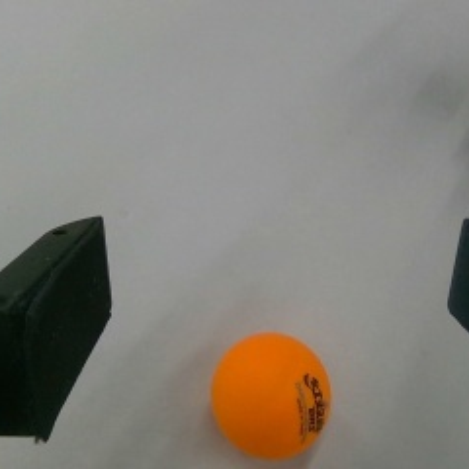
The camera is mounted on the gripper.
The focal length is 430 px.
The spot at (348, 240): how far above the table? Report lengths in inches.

Its height is 0.0 inches.

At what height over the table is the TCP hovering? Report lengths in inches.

The tips are 3.0 inches up.

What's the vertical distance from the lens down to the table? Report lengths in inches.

It's 6.6 inches up.

